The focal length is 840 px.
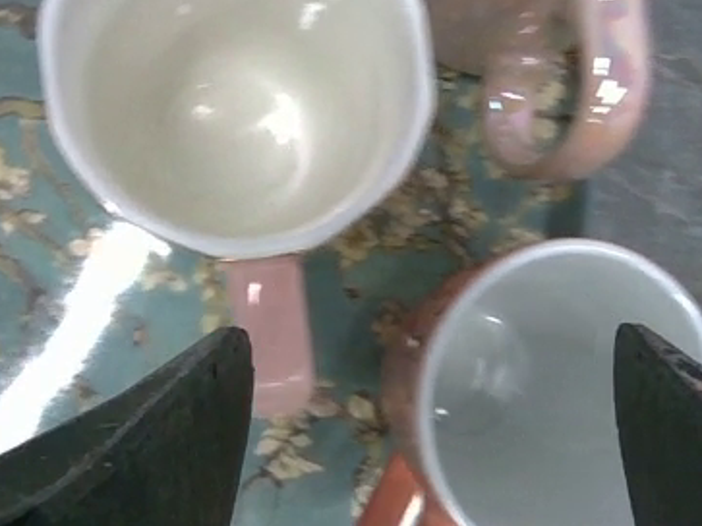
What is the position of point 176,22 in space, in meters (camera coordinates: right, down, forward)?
(-0.039, -0.055, 0.193)

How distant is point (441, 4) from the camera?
0.829 ft

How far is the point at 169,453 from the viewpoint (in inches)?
4.37

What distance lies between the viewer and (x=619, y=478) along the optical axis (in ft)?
0.696

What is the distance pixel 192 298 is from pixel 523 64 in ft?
0.435

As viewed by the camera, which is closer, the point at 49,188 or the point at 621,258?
the point at 621,258

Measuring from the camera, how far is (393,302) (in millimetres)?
296

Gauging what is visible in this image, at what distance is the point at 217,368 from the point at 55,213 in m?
0.167

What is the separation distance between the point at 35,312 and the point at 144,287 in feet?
0.111

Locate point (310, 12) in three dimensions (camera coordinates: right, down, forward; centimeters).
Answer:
(-0.9, -5.7, 19.2)

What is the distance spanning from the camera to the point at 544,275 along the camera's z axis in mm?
209

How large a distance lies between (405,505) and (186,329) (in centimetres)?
10.1

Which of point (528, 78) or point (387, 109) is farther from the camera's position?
point (528, 78)

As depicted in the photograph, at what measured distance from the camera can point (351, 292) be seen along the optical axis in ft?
0.963

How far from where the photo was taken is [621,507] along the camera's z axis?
0.207 metres

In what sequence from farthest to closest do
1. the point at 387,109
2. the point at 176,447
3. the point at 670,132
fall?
1. the point at 670,132
2. the point at 387,109
3. the point at 176,447

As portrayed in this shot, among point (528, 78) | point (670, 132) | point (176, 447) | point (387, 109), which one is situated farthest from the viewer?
point (670, 132)

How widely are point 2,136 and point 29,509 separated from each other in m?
0.226

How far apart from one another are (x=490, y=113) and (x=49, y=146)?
0.144 meters

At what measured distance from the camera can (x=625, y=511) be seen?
206 mm

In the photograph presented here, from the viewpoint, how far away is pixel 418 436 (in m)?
0.191

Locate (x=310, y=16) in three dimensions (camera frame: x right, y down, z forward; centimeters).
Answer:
(-0.9, -5.7, 19.3)

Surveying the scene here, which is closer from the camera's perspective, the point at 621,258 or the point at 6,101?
the point at 621,258
